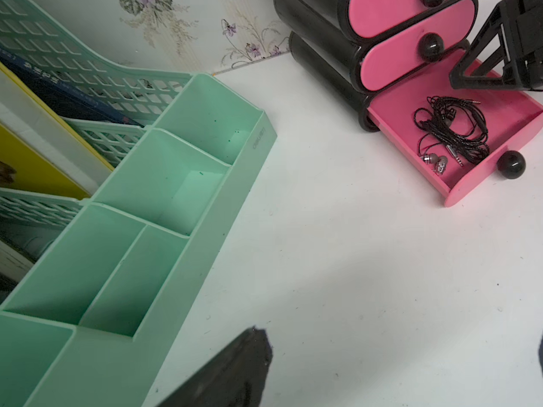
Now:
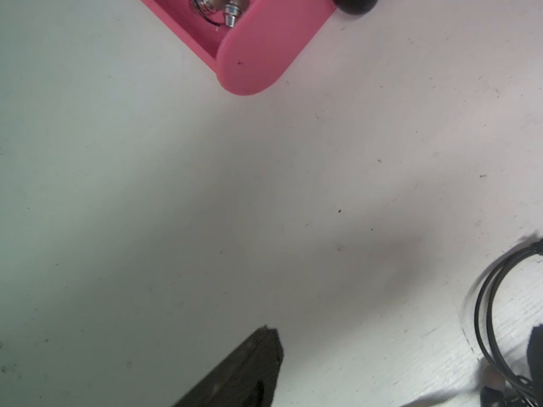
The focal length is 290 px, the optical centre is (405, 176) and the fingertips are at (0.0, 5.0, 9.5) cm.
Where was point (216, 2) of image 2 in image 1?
[433, 159]
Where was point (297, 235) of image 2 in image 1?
[469, 296]
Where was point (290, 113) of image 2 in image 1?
[464, 221]
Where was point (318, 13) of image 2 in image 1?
[486, 174]
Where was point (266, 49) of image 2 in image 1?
[463, 188]
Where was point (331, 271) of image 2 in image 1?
[494, 324]
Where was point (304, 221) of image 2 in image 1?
[474, 287]
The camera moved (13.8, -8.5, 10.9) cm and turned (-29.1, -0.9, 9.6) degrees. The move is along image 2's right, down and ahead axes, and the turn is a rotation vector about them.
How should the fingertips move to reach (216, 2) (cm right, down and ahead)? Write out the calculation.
Same point in image 1: (433, 159)
Lens distortion: small
Corrected for the turn = (433, 159) rotated by (29.1, 0.9, -9.6) degrees = (425, -14)
Shift in x = 425 - 216 = 209 px
Pixels from centre = 425 - 405 = 20 px
Depth = (focal length * move right - pixels from centre * move ahead) / shift = (290 * 13.8 - 20 * 10.9) / 209 = (4002 - 218) / 209 = 3784 / 209 = 18.1 cm
Right of the camera ~ -11.8 cm
Down from the camera ~ -10.2 cm
Offset = (right, down, depth) - fingertips = (-11.8, -10.2, 18.1) - (0.0, 5.0, 9.5) = (-11.8, -15.2, 8.6) cm
Between the fingers? no
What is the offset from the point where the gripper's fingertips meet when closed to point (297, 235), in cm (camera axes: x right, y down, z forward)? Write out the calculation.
Same point in image 1: (469, 296)
Lens distortion: small
Corrected for the turn = (469, 296) rotated by (29.1, 0.9, -9.6) degrees = (476, 131)
Shift in x = 476 - 297 = 179 px
Pixels from centre = 476 - 405 = 71 px
Depth = (focal length * move right - pixels from centre * move ahead) / shift = (290 * 13.8 - 71 * 10.9) / 179 = (4002 - 773.9) / 179 = 3228.1 / 179 = 18.0 cm
Right of the camera ~ -6.7 cm
Down from the camera ~ 3.4 cm
Offset = (right, down, depth) - fingertips = (-6.7, 3.4, 18.0) - (0.0, 5.0, 9.5) = (-6.7, -1.6, 8.5) cm
Between the fingers? no
